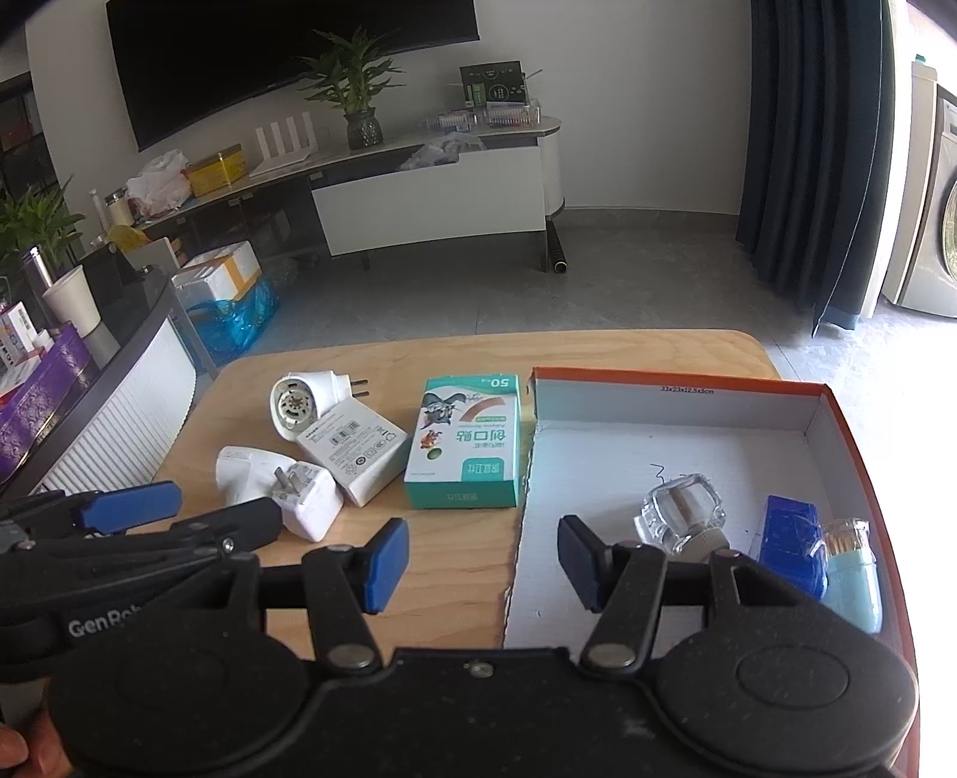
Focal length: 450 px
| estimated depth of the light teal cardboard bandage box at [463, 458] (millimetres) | 283 |
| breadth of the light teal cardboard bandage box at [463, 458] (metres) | 0.072 |
